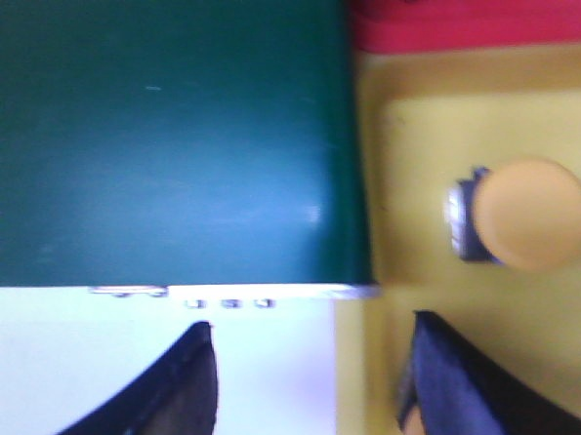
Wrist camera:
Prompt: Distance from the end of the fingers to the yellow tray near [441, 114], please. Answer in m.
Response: 0.166 metres.

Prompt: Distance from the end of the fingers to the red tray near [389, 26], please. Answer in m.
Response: 0.160 metres.

